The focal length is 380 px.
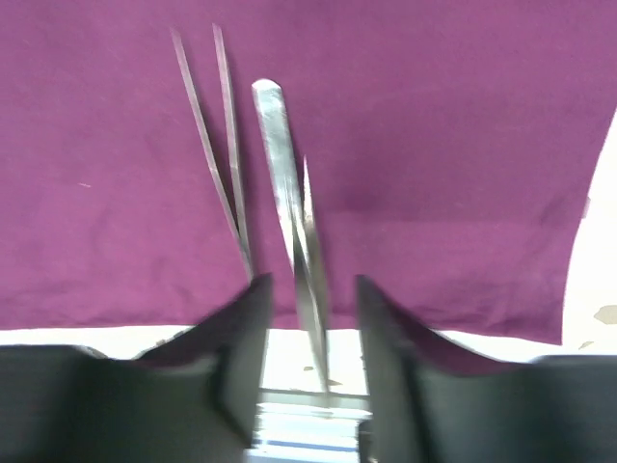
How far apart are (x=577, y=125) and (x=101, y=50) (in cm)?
18.0

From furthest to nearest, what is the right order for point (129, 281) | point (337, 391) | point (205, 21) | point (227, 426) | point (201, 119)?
1. point (337, 391)
2. point (129, 281)
3. point (201, 119)
4. point (205, 21)
5. point (227, 426)

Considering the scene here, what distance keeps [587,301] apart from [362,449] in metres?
0.20

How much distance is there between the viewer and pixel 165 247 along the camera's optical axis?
0.20 metres

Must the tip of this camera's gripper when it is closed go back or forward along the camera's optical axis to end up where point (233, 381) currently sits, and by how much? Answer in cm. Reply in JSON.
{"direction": "back", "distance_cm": 4.8}

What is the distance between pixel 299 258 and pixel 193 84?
3.55 inches

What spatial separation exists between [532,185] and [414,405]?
0.377 ft

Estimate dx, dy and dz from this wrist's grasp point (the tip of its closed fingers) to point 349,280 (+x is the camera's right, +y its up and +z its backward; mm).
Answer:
(19, -4, -48)

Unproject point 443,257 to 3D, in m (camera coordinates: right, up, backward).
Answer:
(0.061, -0.009, -0.181)

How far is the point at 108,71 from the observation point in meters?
0.15

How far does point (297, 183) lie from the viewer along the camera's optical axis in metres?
0.16

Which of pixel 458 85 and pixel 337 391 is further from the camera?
pixel 337 391

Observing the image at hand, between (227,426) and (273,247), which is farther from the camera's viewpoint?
(273,247)

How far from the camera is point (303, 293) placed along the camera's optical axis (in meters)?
0.20

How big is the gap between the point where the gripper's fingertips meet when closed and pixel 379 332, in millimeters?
39

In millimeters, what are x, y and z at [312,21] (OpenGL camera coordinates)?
(-1, 74, -128)

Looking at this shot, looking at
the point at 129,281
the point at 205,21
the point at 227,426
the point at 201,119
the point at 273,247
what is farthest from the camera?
the point at 129,281

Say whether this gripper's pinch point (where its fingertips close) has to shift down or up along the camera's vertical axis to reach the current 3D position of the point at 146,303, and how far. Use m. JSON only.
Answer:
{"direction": "down", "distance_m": 0.022}

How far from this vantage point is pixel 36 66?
150mm

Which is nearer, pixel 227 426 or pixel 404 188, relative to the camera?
pixel 227 426

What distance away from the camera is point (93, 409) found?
0.143 ft

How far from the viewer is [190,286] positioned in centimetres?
21.6

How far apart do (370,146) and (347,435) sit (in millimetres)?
256

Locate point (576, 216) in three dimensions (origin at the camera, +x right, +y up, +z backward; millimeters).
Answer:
(111, 9, -160)

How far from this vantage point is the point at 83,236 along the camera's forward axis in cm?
20.4

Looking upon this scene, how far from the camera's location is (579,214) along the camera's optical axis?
0.16m

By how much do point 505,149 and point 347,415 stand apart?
0.23m
